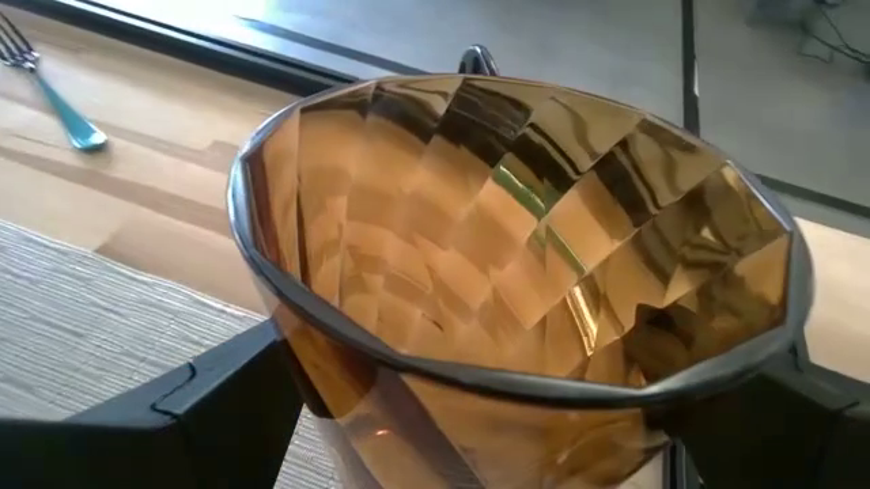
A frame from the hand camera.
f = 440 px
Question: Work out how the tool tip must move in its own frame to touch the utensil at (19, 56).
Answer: left: 33.9 cm, then up: 7.3 cm, then forward: 27.1 cm

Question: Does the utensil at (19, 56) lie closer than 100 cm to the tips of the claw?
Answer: yes

